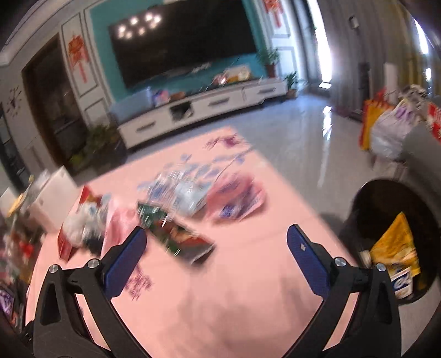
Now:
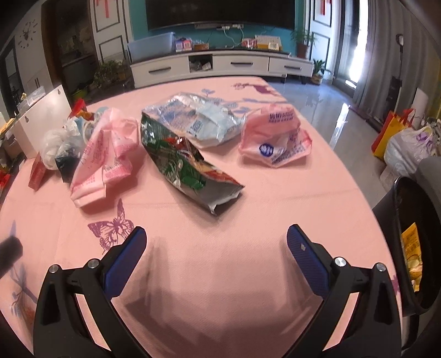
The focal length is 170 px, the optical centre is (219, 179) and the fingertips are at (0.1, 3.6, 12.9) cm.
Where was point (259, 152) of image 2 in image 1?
[222, 214]
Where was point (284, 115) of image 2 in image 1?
[232, 185]
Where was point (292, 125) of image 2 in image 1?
[240, 189]
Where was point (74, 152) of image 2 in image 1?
[95, 234]
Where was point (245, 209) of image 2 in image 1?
[217, 258]
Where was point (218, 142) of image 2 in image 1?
[193, 213]
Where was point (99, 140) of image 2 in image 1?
[113, 226]
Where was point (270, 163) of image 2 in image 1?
[233, 218]
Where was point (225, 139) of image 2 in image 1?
[198, 209]
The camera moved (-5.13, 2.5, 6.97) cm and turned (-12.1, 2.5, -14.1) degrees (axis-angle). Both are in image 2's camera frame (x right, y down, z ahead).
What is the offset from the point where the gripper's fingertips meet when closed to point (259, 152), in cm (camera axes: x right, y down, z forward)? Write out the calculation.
Same point in image 1: (222, 214)
Lens distortion: small
With the camera's turn undone = (222, 214) rotated by (12.1, -2.5, 14.1) degrees = (211, 177)
Disparity in x = 211 - 259 = -48 px
Pixels from centre = 211 - 219 = -8 px
Depth = (focal length * move right - pixels from centre * move ahead) / disparity = (170 * (-5.13) - (-8) * 6.97) / (-48) = (-872.1 - (-55.76)) / (-48) = -816.34 / (-48) = 17.0 cm
Right of the camera ≈ 4.2 cm
Down from the camera ≈ -2.8 cm
Offset = (right, down, depth) - fingertips = (4.2, -2.8, 17.0) - (0.1, 3.6, 12.9) = (4.1, -6.4, 4.1) cm
If I closed now, would that point be between the fingertips? no
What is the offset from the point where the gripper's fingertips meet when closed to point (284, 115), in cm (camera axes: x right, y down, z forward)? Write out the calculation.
Same point in image 1: (232, 185)
Lens distortion: too large to triangulate
Estimated depth ≈ 14.4 cm
Right of the camera ≈ 6.1 cm
Down from the camera ≈ -6.0 cm
Offset = (right, down, depth) - fingertips = (6.1, -6.0, 14.4) - (0.1, 3.6, 12.9) = (6.0, -9.6, 1.5) cm
If I closed now, would that point be between the fingertips? no
